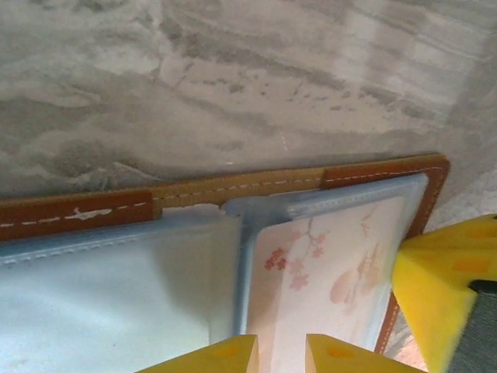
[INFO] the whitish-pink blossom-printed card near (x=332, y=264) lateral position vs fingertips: 1.5 cm right
